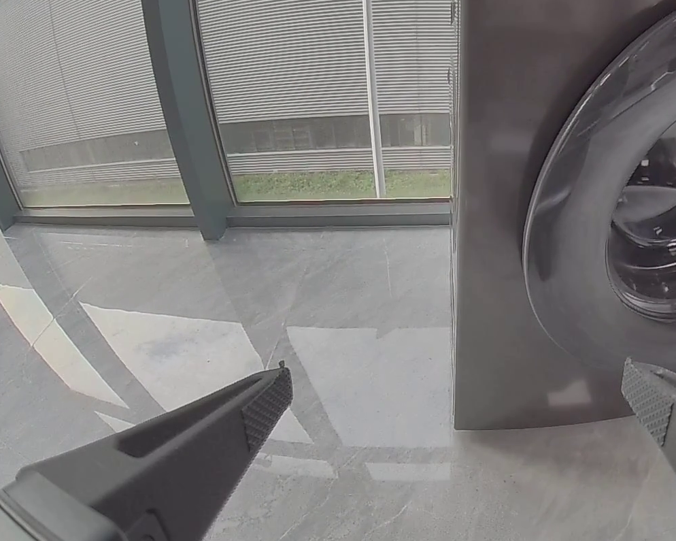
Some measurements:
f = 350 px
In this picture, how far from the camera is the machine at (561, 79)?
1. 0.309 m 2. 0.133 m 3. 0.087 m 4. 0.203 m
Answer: 4.
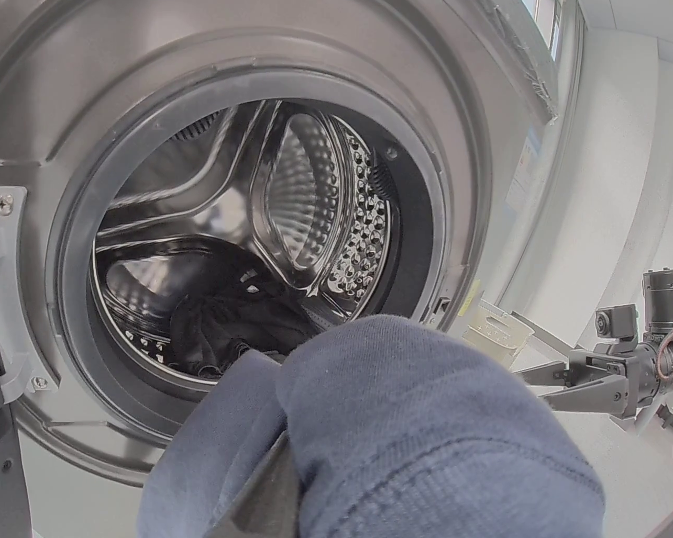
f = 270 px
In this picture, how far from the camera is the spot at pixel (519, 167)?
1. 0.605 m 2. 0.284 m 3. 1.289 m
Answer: 2.
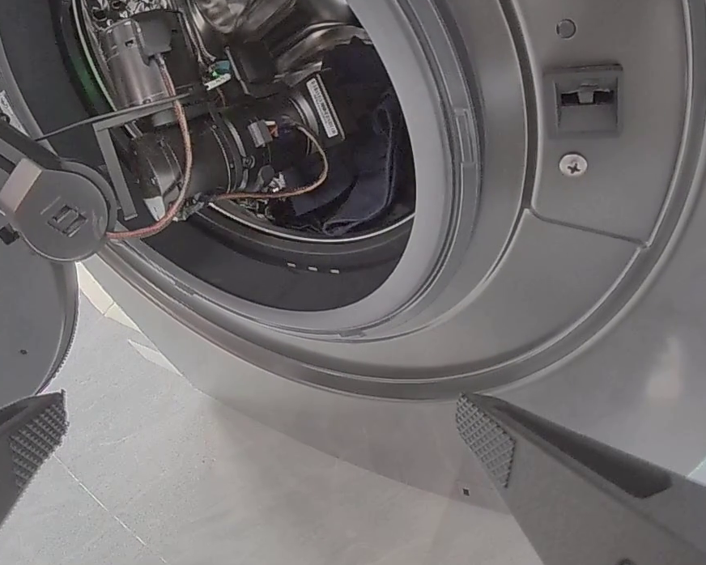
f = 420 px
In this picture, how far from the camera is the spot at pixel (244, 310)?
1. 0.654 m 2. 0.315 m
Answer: 2.
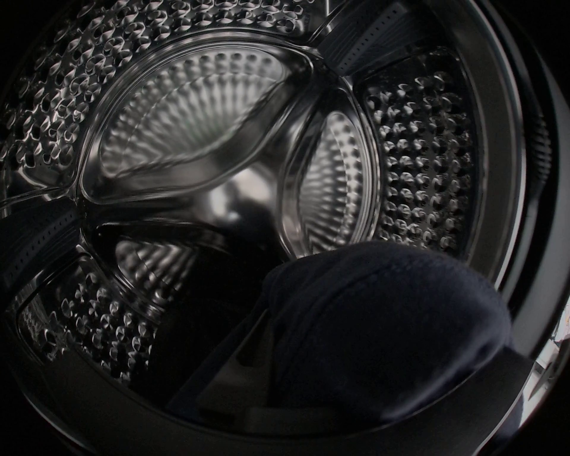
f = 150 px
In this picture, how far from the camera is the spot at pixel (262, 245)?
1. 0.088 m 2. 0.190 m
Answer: 2.
